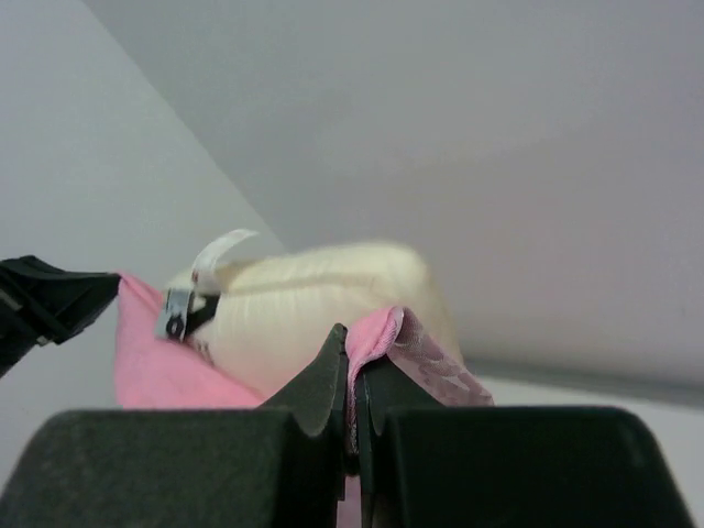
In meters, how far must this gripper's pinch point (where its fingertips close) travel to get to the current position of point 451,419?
0.12

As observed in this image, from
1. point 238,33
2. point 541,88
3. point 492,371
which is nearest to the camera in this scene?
point 541,88

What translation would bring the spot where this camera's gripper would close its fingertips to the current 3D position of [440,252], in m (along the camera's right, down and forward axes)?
(0.141, -0.047, 0.573)

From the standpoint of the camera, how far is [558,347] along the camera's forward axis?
2.366 ft

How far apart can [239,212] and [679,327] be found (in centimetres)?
86.1

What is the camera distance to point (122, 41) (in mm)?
817

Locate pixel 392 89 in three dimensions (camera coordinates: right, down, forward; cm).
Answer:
(4.5, -22.7, 55.3)

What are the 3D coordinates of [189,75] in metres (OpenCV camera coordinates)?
(-0.302, -0.345, 0.773)

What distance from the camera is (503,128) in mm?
503

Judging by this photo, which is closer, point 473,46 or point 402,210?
point 473,46

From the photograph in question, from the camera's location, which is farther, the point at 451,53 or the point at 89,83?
the point at 89,83

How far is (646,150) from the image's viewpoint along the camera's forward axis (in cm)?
43.5

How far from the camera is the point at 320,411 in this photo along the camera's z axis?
77mm

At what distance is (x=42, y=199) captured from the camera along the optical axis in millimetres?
786

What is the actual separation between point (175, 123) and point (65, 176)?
23.8 cm

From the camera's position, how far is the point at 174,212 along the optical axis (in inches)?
36.60

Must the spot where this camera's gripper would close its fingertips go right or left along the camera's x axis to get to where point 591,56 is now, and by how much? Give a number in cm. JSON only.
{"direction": "right", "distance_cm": 22.4}

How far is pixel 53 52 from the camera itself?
2.554 feet

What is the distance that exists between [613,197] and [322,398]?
512mm

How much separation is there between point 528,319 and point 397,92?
1.374ft

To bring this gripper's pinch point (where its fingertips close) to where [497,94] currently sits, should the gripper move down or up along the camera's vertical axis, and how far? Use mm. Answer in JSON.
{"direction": "up", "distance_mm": 216}

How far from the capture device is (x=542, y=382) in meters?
0.79

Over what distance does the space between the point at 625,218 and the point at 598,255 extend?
0.07 meters

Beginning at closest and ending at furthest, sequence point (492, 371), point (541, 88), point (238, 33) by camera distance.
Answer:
point (541, 88) < point (238, 33) < point (492, 371)

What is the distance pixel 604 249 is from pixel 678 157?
0.479 ft

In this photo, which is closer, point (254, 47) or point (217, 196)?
point (254, 47)

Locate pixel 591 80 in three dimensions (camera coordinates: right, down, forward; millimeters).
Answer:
(229, -182, 419)
